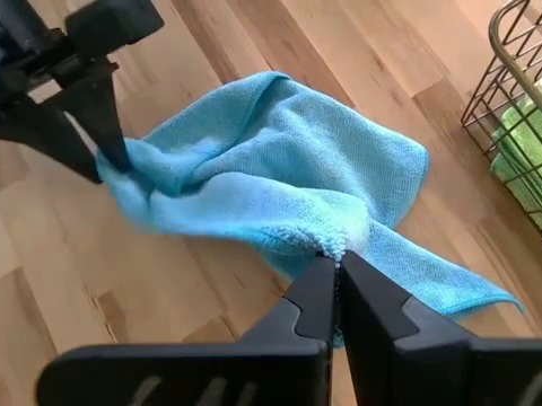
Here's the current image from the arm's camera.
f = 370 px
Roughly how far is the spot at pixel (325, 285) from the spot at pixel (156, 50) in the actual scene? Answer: Somewhere around 34.2 cm.
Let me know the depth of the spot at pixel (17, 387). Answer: Roughly 29.4 cm.
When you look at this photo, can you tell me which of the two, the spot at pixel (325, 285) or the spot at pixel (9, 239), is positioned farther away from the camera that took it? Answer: The spot at pixel (9, 239) is the more distant one.
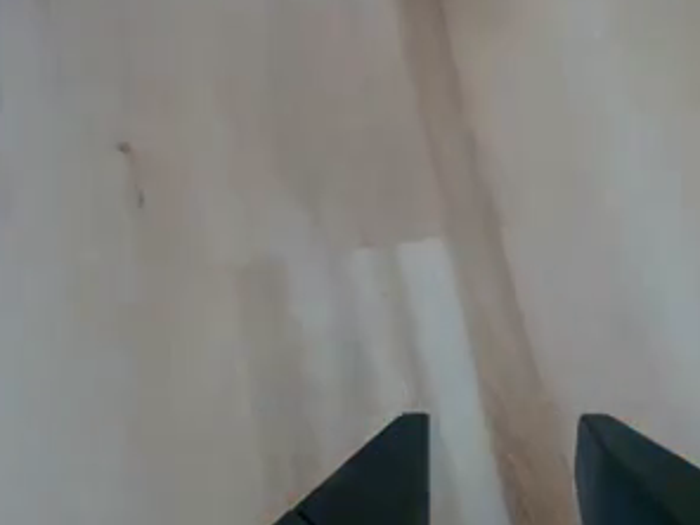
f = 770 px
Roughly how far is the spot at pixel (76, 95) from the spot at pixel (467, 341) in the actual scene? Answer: Somewhere around 8.8 cm.
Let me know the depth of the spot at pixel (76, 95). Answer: Roughly 15.6 cm.
